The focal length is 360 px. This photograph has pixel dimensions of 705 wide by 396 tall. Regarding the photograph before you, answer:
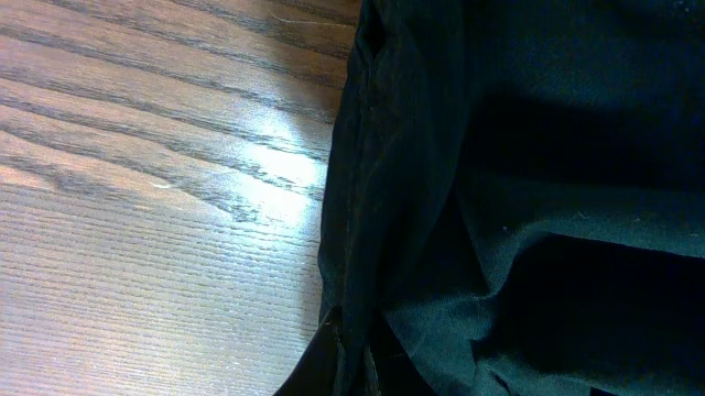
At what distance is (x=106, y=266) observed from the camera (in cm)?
14.0

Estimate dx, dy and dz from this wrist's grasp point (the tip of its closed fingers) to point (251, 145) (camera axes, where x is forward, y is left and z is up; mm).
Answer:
(18, 32, 50)

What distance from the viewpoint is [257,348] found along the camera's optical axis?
0.539 feet

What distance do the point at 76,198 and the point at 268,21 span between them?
93 millimetres

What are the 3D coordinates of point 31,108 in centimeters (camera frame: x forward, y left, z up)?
(10.8, 9.9, 2.8)

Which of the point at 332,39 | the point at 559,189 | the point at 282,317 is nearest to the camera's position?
the point at 332,39

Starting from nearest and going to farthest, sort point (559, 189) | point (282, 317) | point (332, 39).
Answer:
1. point (332, 39)
2. point (559, 189)
3. point (282, 317)

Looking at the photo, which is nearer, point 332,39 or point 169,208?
point 332,39

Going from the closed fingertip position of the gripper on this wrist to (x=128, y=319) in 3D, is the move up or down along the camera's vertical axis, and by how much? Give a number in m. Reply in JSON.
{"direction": "down", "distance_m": 0.019}

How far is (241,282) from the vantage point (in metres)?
0.144

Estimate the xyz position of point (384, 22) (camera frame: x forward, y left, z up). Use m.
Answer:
(0.092, -0.008, 0.045)

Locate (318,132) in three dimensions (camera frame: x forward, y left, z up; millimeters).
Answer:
(111, 11, 21)

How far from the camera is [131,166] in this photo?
118 mm

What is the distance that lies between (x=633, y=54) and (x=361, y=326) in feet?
0.355

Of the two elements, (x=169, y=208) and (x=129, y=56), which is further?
(x=169, y=208)

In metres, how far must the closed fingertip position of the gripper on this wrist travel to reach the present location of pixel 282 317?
0.068

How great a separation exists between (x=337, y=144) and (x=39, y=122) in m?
0.093

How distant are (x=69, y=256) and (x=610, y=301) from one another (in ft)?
0.697

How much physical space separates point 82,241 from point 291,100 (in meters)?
0.100

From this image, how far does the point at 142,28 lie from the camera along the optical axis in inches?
3.80

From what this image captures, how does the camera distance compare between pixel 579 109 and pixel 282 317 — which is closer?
pixel 579 109

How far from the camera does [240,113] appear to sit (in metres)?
0.109

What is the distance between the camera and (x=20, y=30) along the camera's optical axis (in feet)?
0.319

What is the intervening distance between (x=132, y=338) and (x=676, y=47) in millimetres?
229

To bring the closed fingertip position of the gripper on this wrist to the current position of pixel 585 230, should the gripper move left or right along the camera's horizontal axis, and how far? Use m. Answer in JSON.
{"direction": "right", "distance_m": 0.080}

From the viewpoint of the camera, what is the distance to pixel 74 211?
12.7 centimetres

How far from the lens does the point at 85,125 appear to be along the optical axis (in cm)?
11.1
